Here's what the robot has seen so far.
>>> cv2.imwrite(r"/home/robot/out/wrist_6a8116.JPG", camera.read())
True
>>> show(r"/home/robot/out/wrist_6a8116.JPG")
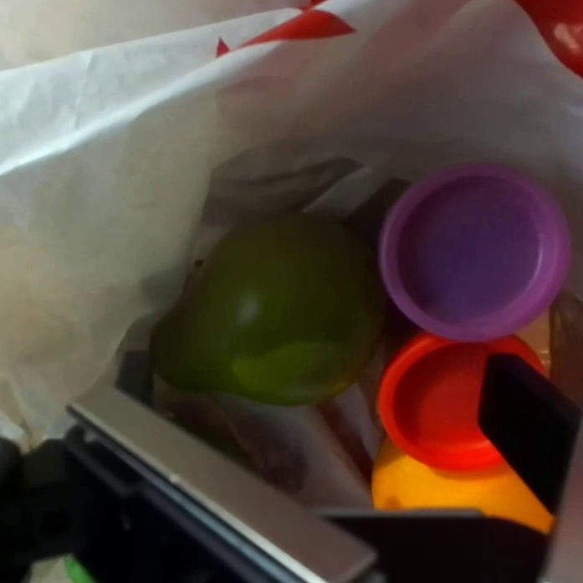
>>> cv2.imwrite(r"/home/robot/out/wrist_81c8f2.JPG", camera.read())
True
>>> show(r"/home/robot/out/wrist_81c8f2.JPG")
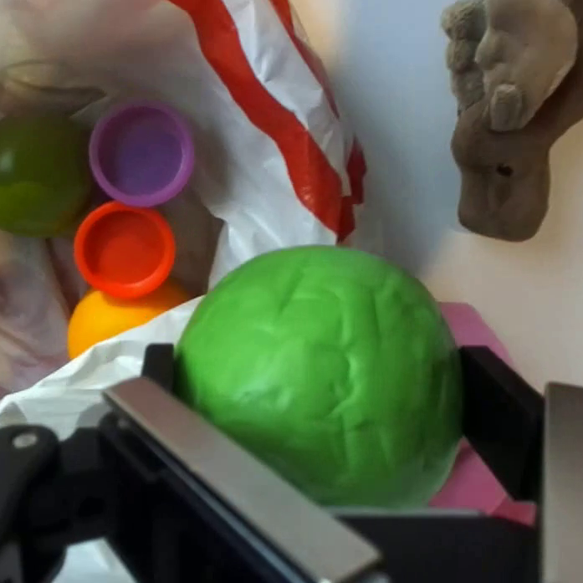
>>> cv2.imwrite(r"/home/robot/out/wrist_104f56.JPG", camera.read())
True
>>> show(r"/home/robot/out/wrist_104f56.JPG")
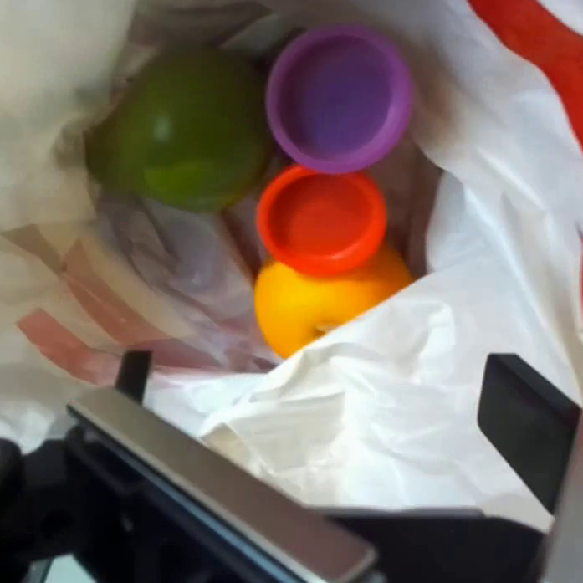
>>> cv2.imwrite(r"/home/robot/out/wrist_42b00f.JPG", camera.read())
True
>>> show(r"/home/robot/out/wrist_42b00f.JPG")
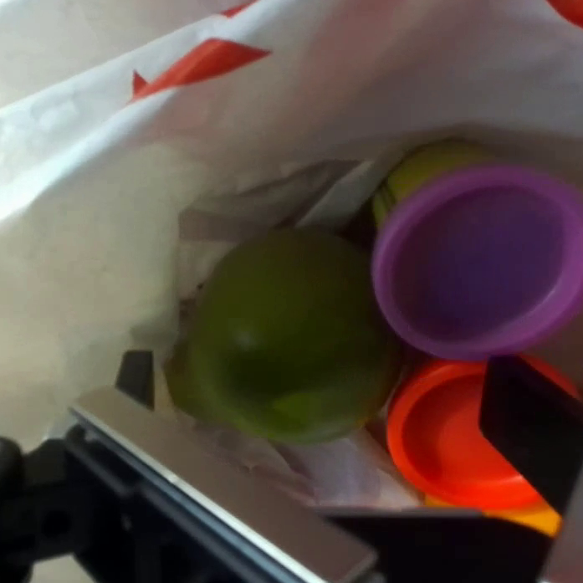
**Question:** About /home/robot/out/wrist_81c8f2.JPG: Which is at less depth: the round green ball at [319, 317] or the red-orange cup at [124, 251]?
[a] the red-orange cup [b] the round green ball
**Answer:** [b]

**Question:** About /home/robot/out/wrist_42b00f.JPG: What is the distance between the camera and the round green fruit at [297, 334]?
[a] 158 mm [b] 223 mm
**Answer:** [a]

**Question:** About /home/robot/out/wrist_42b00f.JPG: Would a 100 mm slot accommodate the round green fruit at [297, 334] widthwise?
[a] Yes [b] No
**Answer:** [a]

